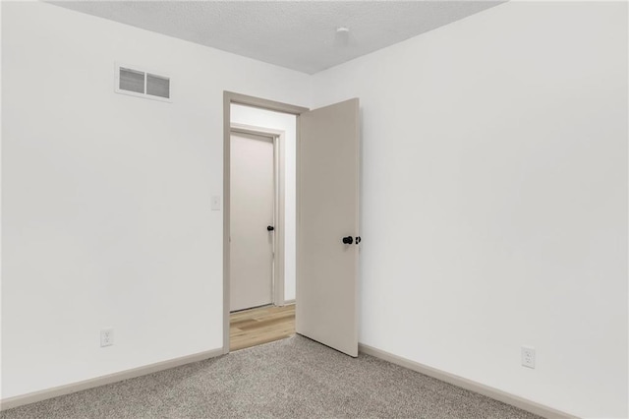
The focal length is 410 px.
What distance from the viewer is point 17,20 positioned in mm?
2324

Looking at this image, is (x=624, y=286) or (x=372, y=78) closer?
(x=624, y=286)

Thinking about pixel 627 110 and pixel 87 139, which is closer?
pixel 627 110

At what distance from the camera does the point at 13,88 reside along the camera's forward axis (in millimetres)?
2324

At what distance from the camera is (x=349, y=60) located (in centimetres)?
337

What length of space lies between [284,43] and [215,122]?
0.78 m

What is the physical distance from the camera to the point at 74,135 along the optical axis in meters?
2.52

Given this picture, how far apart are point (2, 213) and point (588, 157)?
10.4ft

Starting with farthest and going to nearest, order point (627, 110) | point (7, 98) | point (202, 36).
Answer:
point (202, 36)
point (7, 98)
point (627, 110)

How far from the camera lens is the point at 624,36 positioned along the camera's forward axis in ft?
6.45

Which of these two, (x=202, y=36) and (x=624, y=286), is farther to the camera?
(x=202, y=36)

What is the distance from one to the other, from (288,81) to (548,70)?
81.2 inches

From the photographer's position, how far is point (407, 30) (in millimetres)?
2777

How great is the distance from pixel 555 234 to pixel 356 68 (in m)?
1.96

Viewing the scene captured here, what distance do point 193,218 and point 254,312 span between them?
5.86ft

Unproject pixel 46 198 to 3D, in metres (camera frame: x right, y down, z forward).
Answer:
(-1.60, -0.07, 2.43)

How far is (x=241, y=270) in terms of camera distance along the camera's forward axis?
14.7ft

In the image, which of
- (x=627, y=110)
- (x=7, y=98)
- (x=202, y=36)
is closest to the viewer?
(x=627, y=110)

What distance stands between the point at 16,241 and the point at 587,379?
10.5 ft

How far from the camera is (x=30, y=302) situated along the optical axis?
238 centimetres

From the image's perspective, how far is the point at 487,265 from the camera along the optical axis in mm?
2477

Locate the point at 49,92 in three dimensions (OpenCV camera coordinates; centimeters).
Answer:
(-159, -70, 244)

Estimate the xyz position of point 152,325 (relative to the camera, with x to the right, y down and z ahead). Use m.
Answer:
(-1.13, 0.81, 2.84)
